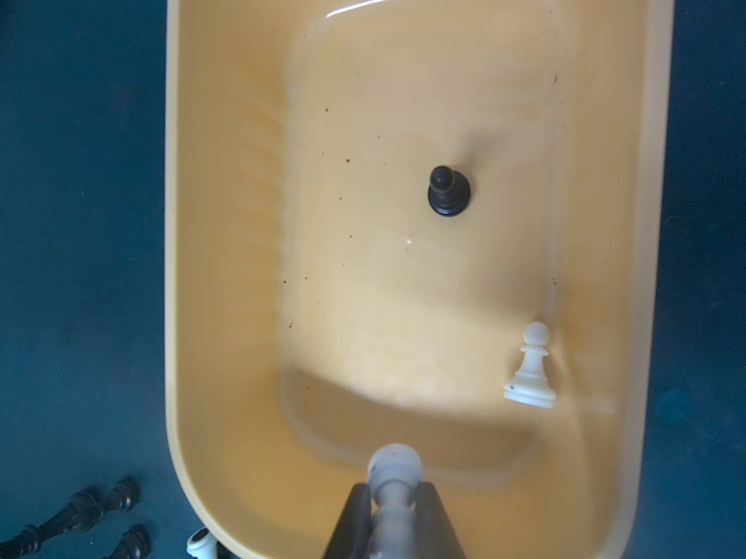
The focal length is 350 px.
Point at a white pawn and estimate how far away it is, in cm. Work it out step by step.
Pixel: (531, 367)
Edge pixels: (527, 404), (546, 325)
Span in pixels = sqrt((546 - 527)^2 + (404 - 325)^2) = 81 px
Real span ≈ 3.3 cm
Distance from the camera = focal length * real span / span in pixels = 350 * 3.3 / 81 = 14.3 cm
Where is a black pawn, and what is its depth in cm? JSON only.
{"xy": [449, 190], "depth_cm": 15.2}
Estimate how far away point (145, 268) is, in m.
0.237
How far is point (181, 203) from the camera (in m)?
0.137
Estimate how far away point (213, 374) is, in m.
0.154
